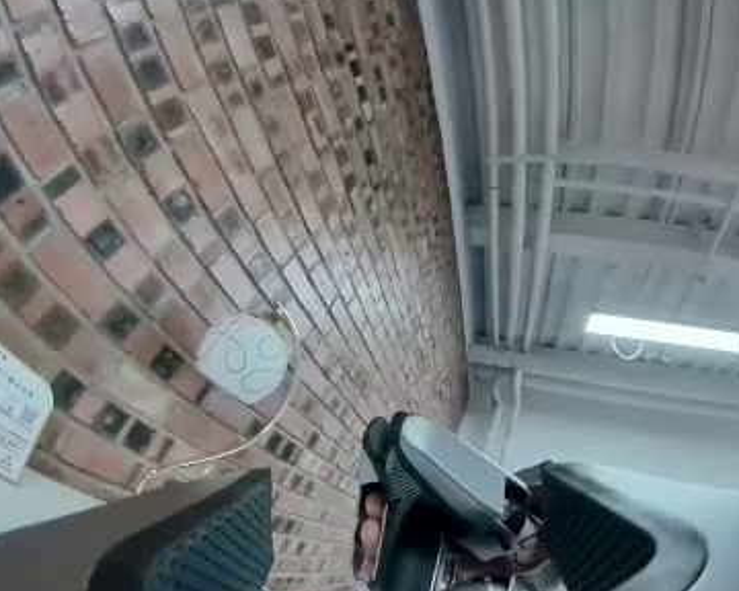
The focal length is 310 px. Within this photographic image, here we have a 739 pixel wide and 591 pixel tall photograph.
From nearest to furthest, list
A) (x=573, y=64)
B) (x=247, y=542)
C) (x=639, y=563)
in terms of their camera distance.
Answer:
(x=639, y=563)
(x=247, y=542)
(x=573, y=64)

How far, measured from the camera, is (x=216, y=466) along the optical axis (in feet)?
1.771

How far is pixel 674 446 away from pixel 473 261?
8.618ft

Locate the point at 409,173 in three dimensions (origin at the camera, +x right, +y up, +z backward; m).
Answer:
(0.144, 0.462, -1.121)

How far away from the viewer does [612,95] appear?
48.51 inches

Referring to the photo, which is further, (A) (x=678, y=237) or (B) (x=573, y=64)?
(A) (x=678, y=237)

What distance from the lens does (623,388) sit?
213.4 cm

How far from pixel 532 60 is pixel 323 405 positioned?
163.2cm

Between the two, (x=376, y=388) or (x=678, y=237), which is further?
(x=678, y=237)

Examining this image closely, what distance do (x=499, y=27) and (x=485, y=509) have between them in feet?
5.342

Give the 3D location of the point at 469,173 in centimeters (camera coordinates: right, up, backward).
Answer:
(68.2, 86.8, -202.8)

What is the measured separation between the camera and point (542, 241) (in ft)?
5.421

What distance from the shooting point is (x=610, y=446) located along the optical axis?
213.5 centimetres

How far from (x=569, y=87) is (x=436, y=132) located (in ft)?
2.941

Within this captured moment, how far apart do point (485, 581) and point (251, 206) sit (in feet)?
2.022

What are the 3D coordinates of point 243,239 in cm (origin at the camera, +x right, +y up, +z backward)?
(-23.3, 10.4, -55.9)

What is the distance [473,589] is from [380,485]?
0.087 metres

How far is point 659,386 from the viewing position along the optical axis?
1.994m

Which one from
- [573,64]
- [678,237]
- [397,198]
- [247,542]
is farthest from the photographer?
[678,237]

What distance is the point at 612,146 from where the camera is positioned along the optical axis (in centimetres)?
140.9

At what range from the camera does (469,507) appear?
14.0cm

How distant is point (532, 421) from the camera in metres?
2.554

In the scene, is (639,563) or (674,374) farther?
(674,374)
